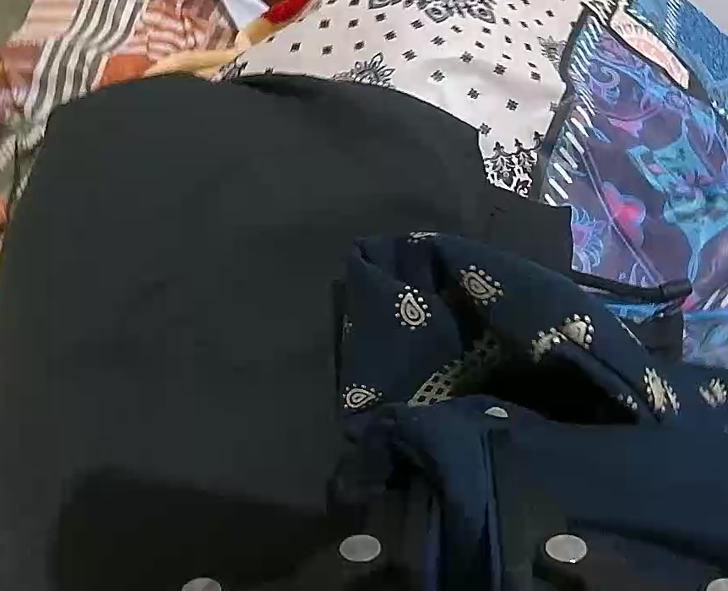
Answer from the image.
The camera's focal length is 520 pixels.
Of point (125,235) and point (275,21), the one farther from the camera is point (275,21).
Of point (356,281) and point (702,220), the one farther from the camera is point (702,220).
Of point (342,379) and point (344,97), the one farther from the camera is point (344,97).
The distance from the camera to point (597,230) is 27 cm.
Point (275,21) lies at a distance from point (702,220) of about 35 cm.
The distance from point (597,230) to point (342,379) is 20 cm.
